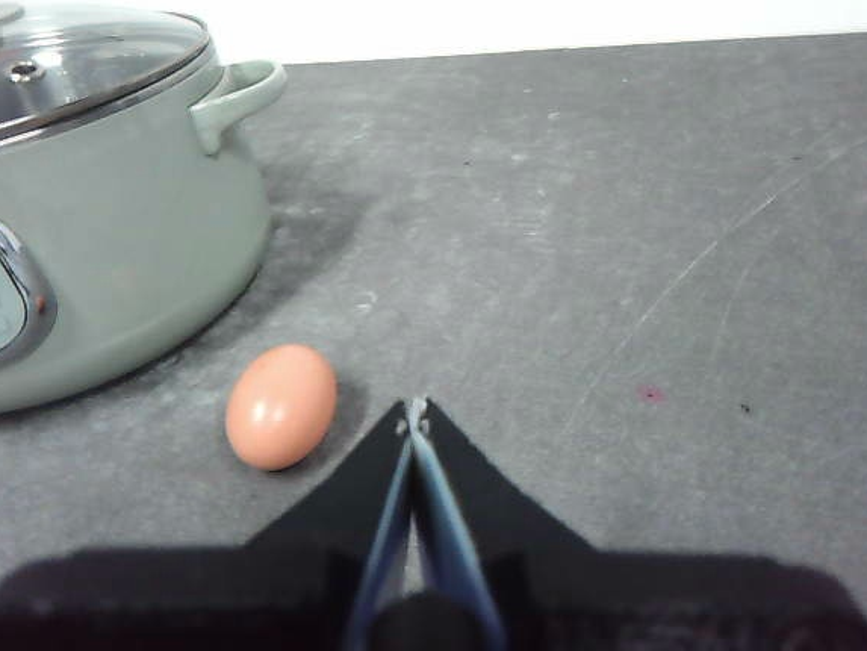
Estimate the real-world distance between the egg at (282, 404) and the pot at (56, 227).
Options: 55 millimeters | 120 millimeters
120 millimeters
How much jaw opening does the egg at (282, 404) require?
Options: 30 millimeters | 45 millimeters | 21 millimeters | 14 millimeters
45 millimeters
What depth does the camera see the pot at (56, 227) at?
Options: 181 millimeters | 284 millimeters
284 millimeters
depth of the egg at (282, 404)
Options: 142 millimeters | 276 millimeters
276 millimeters
